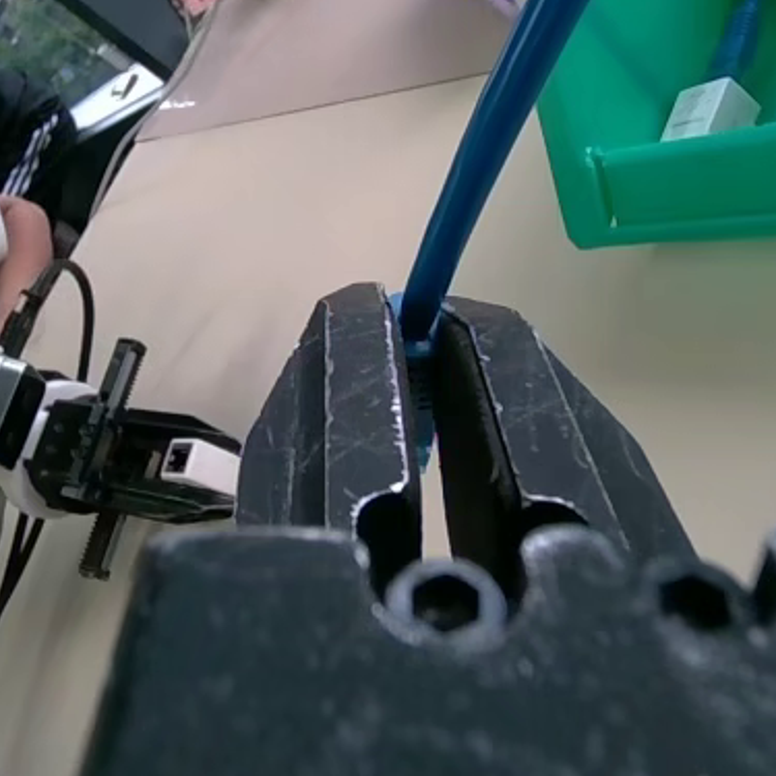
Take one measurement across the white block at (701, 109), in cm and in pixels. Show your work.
True size ≈ 2.4 cm
Edges: (668, 117), (751, 99)
Size in pixels = √((751 − 668)² + (117 − 99)²) = 85 px
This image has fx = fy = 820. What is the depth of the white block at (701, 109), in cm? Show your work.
Depth = focal length × true size / size in pixels = 820 × 2.4 / 85 = 23.2 cm
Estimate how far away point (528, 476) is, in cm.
6.5
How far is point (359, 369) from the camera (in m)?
0.076
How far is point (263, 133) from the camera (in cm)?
52.7
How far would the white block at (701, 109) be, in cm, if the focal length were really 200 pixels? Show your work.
Depth = focal length × true size / size in pixels = 200 × 2.4 / 85 = 5.6 cm
